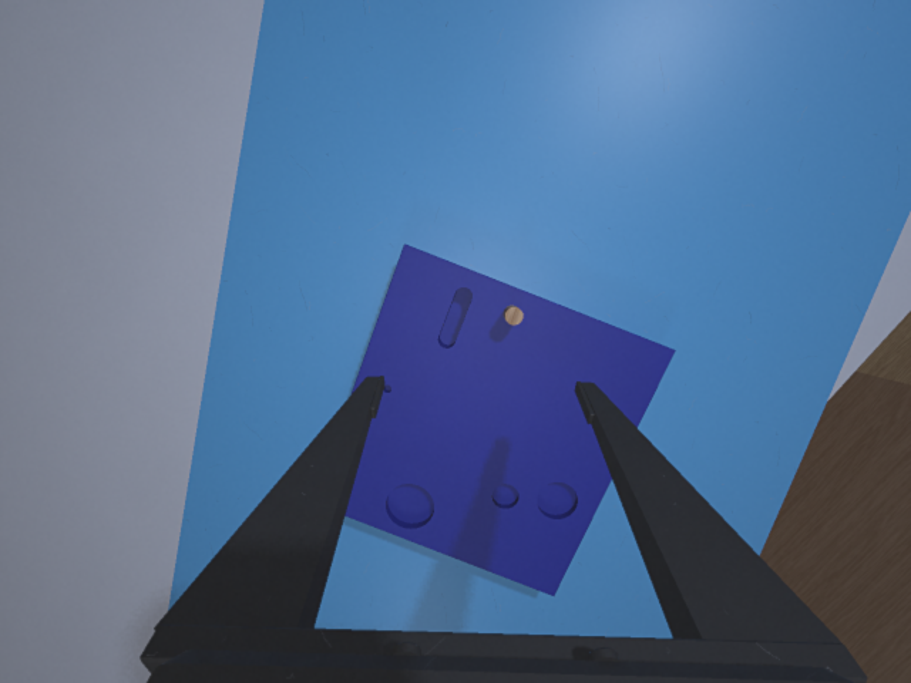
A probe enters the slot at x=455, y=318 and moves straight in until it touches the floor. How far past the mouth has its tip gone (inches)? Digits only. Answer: 0.5
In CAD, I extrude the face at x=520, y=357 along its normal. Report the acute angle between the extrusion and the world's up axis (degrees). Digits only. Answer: 0
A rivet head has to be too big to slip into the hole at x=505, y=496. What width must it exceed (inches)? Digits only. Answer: 0.6
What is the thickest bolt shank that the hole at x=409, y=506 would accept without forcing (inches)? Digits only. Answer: 1.1
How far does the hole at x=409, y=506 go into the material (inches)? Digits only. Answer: 0.2
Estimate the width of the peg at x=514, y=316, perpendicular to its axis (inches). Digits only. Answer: 0.3
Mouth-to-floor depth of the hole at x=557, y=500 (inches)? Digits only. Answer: 0.2
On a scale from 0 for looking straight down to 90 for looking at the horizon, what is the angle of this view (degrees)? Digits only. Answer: 10
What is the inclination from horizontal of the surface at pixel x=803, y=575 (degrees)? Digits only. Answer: 90
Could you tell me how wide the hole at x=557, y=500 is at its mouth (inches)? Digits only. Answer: 0.9
